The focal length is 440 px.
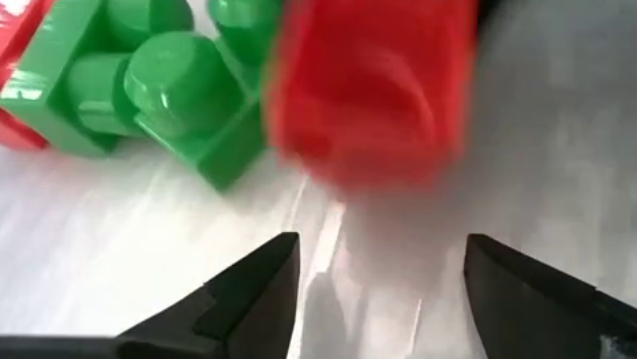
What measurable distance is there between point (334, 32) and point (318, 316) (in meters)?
0.07

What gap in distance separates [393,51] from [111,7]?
110mm

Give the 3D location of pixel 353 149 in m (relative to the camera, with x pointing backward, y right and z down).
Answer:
(-0.081, 0.007, -0.005)

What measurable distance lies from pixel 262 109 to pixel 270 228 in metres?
0.04

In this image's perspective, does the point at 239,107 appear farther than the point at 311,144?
Yes

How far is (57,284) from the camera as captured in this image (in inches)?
5.43

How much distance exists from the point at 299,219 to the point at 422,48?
2.60 inches

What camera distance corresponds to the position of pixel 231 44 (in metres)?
0.13

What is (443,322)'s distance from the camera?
11.0cm

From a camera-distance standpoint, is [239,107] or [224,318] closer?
[224,318]

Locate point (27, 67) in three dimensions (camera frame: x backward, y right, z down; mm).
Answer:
(-139, -91, -35)

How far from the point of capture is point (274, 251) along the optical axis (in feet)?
0.30

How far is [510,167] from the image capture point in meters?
0.12

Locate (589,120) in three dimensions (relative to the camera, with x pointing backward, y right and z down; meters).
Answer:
(-0.125, 0.079, -0.017)

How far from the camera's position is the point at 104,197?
0.491 feet

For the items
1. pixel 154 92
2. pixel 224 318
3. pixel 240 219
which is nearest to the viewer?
pixel 224 318

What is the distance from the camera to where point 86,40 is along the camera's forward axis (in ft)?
0.47

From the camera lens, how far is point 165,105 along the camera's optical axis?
11.6 centimetres

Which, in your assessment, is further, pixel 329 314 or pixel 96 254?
pixel 96 254

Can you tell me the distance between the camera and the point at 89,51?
143 mm

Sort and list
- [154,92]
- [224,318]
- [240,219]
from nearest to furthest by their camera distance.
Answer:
[224,318] < [154,92] < [240,219]

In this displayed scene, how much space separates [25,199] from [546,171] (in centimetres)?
17.0

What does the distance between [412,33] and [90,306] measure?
119mm
